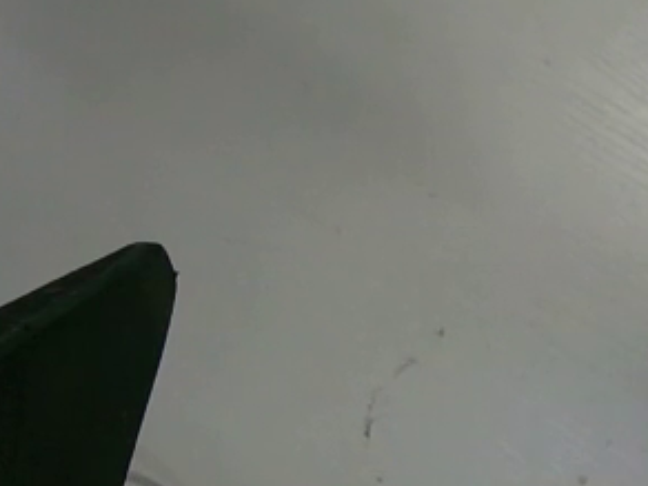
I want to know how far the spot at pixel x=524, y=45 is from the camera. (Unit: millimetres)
332mm

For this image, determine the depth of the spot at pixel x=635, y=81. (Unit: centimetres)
32.7cm

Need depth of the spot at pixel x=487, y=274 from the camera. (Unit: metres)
0.358m

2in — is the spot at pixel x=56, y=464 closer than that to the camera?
no

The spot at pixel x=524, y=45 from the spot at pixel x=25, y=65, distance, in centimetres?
20.2cm

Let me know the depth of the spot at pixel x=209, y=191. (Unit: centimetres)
36.9cm

